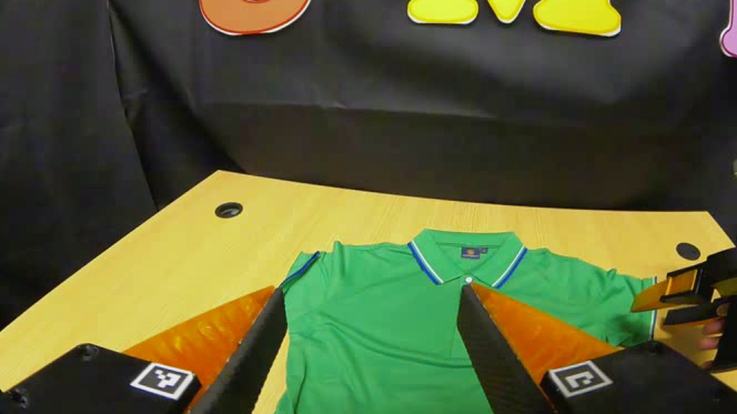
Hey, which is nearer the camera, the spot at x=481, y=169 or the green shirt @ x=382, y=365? The green shirt @ x=382, y=365 is in front.
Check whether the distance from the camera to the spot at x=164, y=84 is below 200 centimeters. yes
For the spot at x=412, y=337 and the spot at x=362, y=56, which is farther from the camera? The spot at x=362, y=56, by depth.
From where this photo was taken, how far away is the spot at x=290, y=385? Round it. Somewhere near 31 centimeters.
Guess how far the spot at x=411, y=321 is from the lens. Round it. Maybe 39 centimeters.
